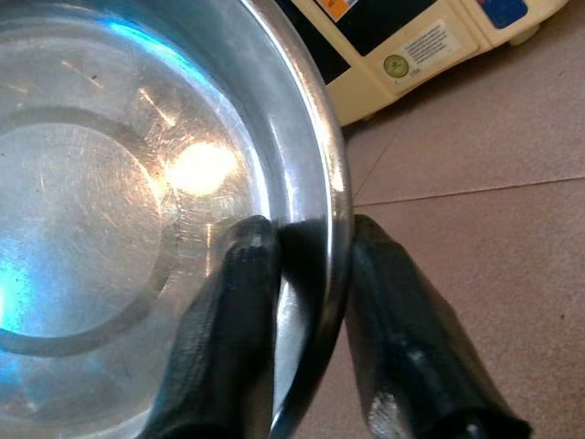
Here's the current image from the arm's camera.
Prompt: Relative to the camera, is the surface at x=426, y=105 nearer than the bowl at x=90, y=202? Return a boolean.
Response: false

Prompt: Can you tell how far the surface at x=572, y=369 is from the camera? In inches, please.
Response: That's 3.9 in.

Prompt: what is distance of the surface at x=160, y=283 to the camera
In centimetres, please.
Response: Maybe 11.4 cm.

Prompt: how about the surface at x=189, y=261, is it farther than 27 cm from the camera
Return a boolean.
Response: false

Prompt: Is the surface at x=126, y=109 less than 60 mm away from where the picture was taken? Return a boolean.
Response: false

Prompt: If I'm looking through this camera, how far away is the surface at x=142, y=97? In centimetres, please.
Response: About 11.6 cm from the camera.

